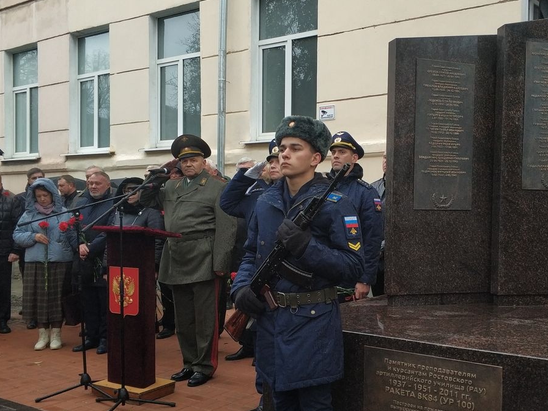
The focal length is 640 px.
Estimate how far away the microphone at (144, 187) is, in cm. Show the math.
Edges: (123, 191), (161, 186)
True size parallel to the image plane ≈ 30.9 cm
Size in the image = sqrt((161 - 123)^2 + (191 - 186)^2) = 38 px
Depth = focal length * true size / size in the image = 640 * 30.9 / 38 = 520.4 cm
